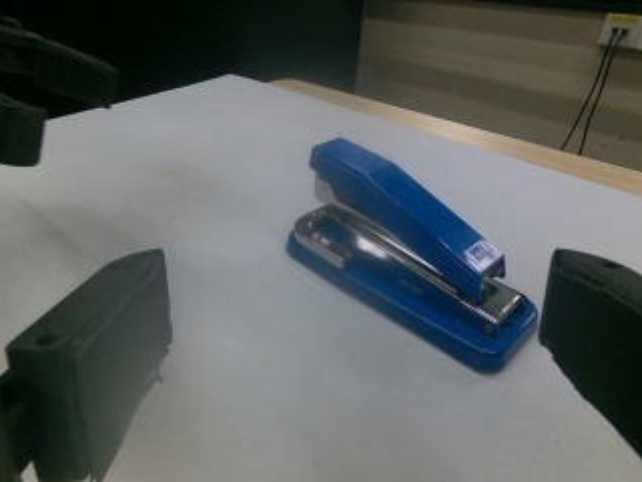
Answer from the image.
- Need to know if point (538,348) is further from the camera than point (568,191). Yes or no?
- no
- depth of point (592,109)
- approximately 119.0 cm
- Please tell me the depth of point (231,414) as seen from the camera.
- approximately 16.8 cm
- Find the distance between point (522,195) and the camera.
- approximately 31.2 cm
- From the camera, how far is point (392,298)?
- approximately 21.0 cm
